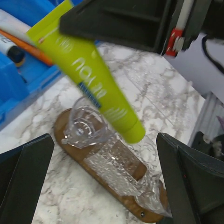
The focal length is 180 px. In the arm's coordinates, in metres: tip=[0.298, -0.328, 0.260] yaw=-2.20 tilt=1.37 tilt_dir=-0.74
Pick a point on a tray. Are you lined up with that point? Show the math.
Tray: at (123, 201)
Where the gripper would land if lowered straight down: (49, 176)
Gap right in the picture ≈ 0.144 m
Gap up in the picture ≈ -0.042 m
Picture right, in the arm's axes = (cos(yaw), sin(yaw)) = (cos(-2.20), sin(-2.20)) = (-0.589, -0.808)
Picture up, in the arm's axes = (-sin(yaw), cos(yaw)) = (0.808, -0.589)
Move = gap right × picture right + gap up × picture up = 0.144 × (-0.589, -0.808) + (-0.042) × (0.808, -0.589) = (-0.119, -0.092) m
Goal = tip + move = (0.298, -0.328) + (-0.119, -0.092) = (0.179, -0.420) m
Distance to move = √((-0.119)² + (-0.092)²) = 0.150 m
Lined up (within 0.02 m)? 0.150 ≥ 0.02, so no
